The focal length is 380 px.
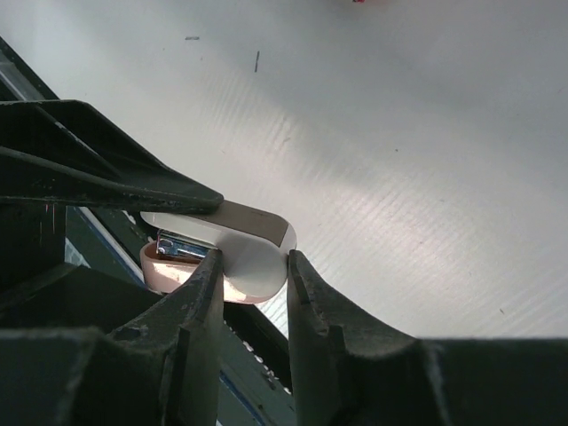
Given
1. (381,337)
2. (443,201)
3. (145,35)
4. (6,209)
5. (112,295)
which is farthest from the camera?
(145,35)

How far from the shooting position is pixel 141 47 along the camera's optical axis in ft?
0.929

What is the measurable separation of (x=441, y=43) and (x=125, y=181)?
0.500 feet

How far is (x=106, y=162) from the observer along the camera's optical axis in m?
0.139

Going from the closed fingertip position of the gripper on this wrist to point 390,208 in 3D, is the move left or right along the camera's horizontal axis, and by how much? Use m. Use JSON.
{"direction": "right", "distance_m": 0.071}

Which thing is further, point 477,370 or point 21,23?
point 21,23

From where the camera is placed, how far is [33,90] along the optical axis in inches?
15.21

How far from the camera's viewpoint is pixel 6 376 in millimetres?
30

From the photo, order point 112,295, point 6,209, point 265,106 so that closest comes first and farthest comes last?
1. point 6,209
2. point 112,295
3. point 265,106

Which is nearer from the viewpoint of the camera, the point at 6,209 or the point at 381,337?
the point at 381,337

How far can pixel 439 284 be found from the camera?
0.218 m

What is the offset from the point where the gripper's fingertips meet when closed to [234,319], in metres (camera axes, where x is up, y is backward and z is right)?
(-0.075, -0.181, -0.033)

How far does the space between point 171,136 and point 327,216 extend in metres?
0.142

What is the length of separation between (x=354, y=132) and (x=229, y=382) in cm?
26.5

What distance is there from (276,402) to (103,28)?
34.4 cm

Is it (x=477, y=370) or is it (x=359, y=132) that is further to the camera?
(x=359, y=132)

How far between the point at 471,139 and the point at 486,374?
175 mm

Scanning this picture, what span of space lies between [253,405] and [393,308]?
186mm

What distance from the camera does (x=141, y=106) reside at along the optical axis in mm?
305

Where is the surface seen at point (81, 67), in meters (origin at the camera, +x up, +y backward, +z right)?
(0.131, -0.332, -0.183)

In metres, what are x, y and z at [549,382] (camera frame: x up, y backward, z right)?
(-0.014, -0.033, 0.022)

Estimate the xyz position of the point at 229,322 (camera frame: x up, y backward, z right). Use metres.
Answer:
(-0.096, -0.333, -0.048)

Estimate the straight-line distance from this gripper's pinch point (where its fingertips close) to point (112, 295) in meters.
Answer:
0.072

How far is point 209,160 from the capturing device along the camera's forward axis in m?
0.282

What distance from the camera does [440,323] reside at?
225 millimetres

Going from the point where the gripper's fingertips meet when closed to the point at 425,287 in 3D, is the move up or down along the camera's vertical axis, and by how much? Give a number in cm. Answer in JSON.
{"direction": "down", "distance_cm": 2.6}

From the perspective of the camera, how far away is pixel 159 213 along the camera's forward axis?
0.145 m
